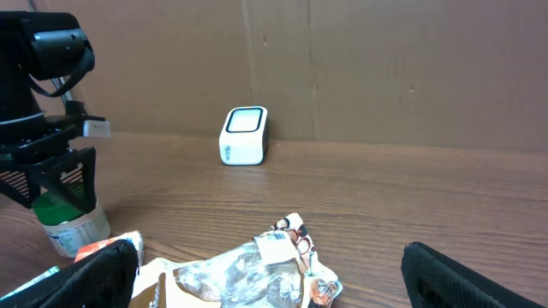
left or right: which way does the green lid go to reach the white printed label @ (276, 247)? right
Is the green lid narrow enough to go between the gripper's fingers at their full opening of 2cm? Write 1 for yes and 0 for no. 0
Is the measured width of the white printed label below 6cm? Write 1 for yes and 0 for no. 1
